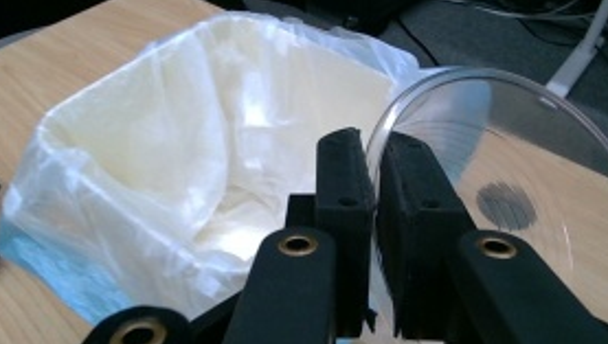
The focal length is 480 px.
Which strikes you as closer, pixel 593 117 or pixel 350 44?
pixel 350 44

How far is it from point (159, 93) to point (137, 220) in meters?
0.114

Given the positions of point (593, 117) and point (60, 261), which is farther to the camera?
point (593, 117)

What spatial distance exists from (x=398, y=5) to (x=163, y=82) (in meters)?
1.574

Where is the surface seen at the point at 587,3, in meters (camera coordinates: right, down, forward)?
(1.042, -0.621, 1.654)

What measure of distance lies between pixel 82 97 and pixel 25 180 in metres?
0.055

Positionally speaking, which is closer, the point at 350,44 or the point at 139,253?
the point at 139,253

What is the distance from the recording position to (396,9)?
5.646 ft

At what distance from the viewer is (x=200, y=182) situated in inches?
13.37

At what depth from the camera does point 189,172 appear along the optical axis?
0.333 meters

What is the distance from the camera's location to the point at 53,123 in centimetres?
25.2

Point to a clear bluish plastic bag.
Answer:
(196, 163)

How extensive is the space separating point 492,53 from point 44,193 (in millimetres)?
1669

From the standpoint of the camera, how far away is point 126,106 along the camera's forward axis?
0.933 feet

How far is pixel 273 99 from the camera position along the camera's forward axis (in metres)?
0.326

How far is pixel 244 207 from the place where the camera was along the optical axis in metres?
0.371

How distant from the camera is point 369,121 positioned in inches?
11.31

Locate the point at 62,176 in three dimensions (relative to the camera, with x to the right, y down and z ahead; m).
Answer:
(-0.110, 0.002, 0.224)

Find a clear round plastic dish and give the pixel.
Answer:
(532, 193)
